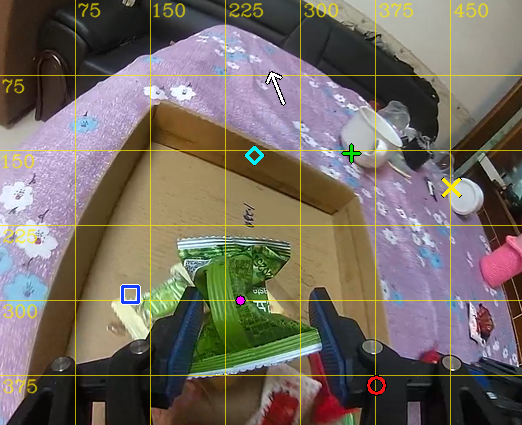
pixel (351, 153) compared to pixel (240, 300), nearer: Pixel (240, 300).
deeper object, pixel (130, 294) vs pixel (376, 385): Pixel (130, 294).
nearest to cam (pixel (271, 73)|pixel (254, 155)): Pixel (254, 155).
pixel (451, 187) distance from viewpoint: 546 millimetres.
